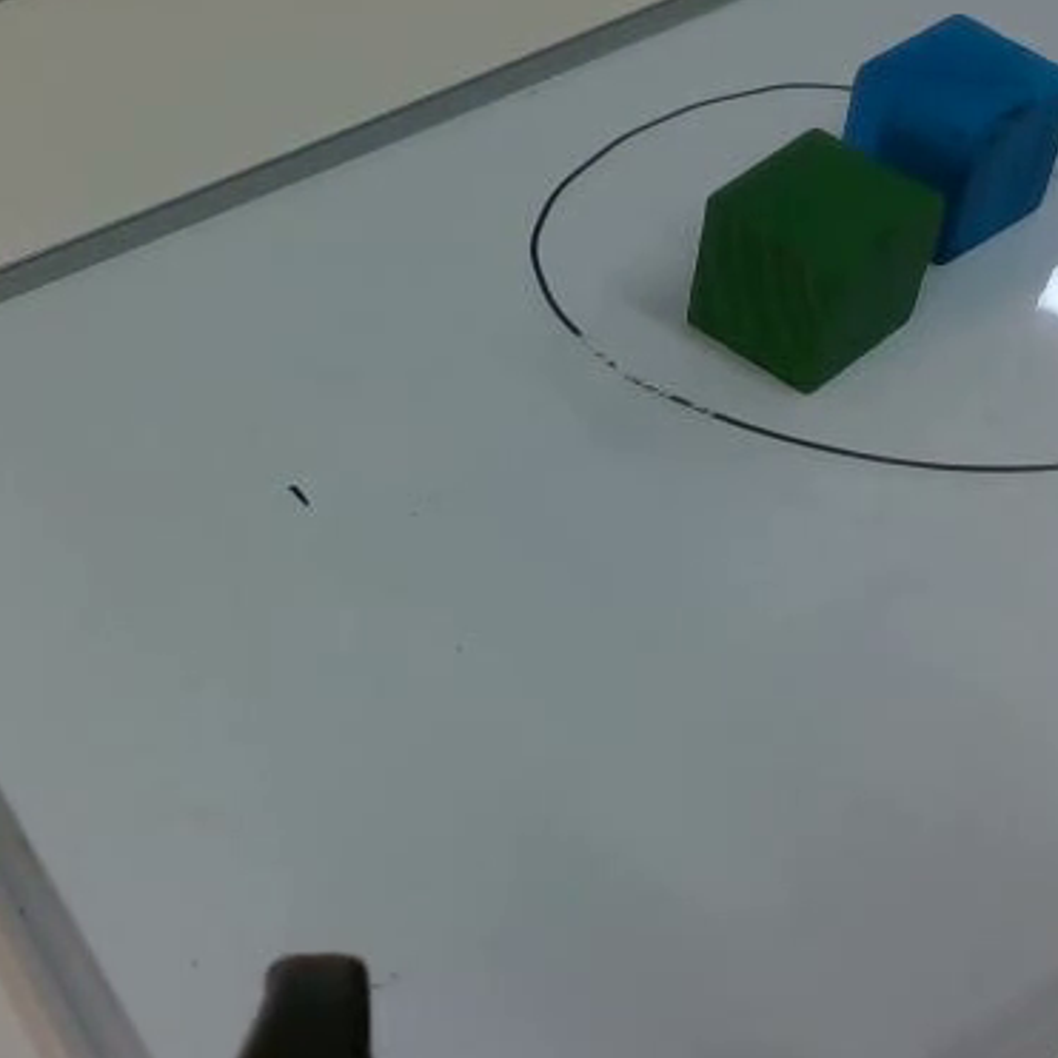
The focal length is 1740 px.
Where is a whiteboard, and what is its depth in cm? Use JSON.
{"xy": [500, 737], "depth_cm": 46.5}
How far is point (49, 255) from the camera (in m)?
0.612
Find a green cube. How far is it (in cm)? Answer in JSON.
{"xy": [814, 258], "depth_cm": 51.0}
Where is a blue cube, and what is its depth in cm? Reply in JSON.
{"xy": [962, 132], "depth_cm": 54.3}
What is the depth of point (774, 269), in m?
0.521
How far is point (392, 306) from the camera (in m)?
0.583
